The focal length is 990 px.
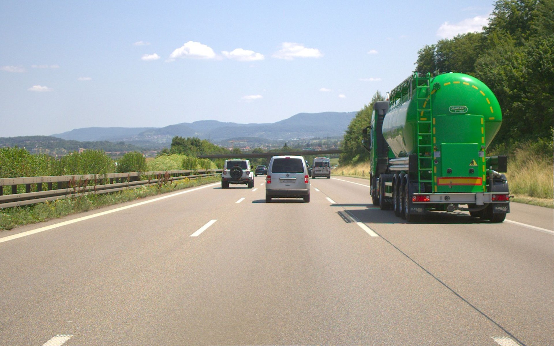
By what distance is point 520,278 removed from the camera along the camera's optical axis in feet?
42.5

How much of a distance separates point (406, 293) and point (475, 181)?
12402 millimetres

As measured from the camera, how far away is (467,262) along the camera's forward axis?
49.2 ft

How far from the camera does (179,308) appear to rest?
1031 centimetres

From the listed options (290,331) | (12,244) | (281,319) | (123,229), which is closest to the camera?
(290,331)

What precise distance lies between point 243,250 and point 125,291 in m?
5.64

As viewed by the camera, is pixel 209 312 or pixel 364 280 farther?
pixel 364 280

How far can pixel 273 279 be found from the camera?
1281cm

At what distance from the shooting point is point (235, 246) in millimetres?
17696

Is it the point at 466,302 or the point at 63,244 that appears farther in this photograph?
the point at 63,244

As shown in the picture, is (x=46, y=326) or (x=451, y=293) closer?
(x=46, y=326)

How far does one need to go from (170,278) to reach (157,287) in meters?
0.96

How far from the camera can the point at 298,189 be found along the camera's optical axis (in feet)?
120

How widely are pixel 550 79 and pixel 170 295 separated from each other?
52.4m

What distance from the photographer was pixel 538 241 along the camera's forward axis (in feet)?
62.3

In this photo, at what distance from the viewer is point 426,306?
10.4 metres

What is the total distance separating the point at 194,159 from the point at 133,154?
1066 inches

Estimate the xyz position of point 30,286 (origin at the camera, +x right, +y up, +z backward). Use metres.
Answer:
(-2.95, -1.40, -11.93)

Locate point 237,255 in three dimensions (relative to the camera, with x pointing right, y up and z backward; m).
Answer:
(-0.61, -1.38, -15.98)

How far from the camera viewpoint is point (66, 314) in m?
9.84

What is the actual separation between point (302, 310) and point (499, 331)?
7.11 ft

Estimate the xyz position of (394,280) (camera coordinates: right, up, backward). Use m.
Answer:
(1.53, -1.42, -12.68)

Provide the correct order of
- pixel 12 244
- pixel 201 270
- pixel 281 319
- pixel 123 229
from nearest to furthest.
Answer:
pixel 281 319 < pixel 201 270 < pixel 12 244 < pixel 123 229
